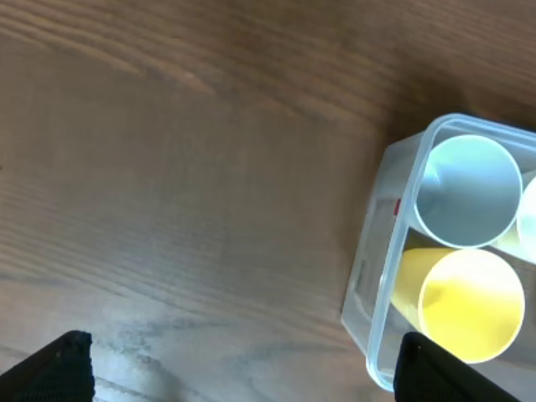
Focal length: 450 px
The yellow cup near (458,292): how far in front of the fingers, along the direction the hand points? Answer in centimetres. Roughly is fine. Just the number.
19
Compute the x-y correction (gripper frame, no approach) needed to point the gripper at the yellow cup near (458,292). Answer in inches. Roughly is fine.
6 right; 5 down
